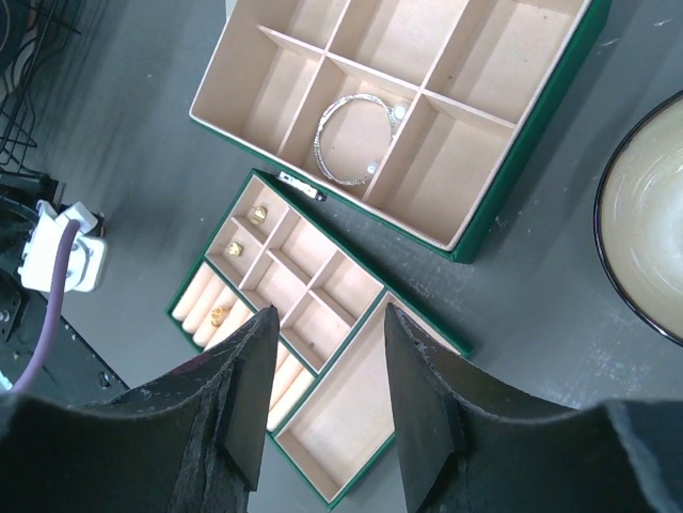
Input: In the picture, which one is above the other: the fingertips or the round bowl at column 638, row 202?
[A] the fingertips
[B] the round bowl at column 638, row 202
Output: B
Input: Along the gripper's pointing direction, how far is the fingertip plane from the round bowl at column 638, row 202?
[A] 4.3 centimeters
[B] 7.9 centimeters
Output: B
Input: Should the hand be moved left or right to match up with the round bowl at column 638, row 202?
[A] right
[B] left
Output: A
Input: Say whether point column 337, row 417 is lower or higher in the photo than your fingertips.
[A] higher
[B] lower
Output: B
